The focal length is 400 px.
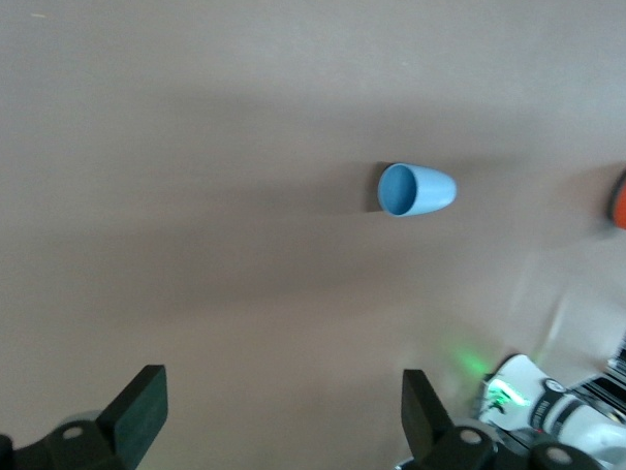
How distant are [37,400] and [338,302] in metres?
0.430

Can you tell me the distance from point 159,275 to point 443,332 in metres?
0.604

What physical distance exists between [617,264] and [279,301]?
3.543 feet

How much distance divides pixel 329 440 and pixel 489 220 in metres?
0.537

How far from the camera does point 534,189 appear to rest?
2.708ft

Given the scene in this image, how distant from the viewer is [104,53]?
39.3 centimetres

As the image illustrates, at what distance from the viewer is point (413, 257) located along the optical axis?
0.718m

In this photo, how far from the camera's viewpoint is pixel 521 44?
0.663 m

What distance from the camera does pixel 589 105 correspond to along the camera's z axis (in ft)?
2.673

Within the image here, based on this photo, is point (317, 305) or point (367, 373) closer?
point (317, 305)

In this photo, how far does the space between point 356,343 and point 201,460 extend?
1.055ft

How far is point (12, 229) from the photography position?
406mm

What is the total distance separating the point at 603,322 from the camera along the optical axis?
125.9cm

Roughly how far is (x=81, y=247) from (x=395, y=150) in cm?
44.4

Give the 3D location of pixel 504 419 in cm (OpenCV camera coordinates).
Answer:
(48.9, 47.2, 101.1)

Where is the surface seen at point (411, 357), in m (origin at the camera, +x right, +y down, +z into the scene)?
(0.203, 0.254, 0.822)

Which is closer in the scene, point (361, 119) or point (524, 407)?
point (361, 119)

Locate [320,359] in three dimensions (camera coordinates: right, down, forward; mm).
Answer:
(13, 217, 692)

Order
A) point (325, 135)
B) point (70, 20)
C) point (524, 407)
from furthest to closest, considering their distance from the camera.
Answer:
point (524, 407) > point (325, 135) > point (70, 20)

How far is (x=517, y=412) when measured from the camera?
38.45 inches

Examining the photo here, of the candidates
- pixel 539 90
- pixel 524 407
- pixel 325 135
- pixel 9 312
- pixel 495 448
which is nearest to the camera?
pixel 495 448

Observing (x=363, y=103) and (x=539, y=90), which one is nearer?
(x=363, y=103)

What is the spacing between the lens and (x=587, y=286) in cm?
111.1
